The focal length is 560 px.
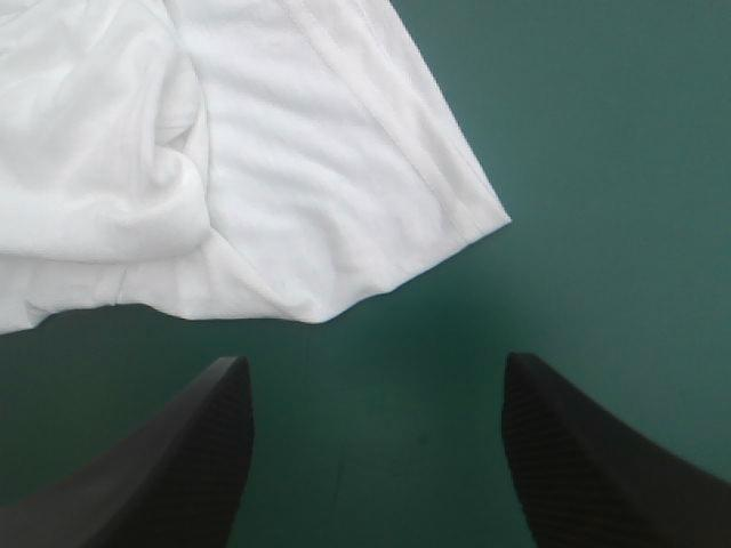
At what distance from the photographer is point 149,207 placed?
239 millimetres

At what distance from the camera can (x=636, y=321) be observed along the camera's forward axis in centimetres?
22.4

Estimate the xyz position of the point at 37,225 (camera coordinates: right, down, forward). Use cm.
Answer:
(-13.5, -0.9, 23.5)

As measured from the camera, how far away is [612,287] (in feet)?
0.741

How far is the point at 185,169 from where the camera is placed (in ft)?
0.788

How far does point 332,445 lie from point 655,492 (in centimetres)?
18.4

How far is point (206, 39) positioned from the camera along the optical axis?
0.824 ft

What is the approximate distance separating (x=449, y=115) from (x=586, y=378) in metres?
0.120

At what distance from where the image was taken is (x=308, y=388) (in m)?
0.240

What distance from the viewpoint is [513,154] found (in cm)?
23.4

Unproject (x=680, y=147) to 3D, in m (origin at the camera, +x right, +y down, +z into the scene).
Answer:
(0.125, -0.039, 0.225)

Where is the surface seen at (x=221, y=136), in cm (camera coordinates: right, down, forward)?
(-6.3, -4.9, 24.7)

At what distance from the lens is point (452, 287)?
0.769ft

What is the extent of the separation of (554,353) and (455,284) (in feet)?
0.156

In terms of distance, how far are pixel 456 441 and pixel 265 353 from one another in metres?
0.088

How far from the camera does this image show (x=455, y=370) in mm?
233

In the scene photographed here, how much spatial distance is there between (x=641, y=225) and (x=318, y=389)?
0.148 metres

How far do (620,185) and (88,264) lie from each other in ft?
0.736
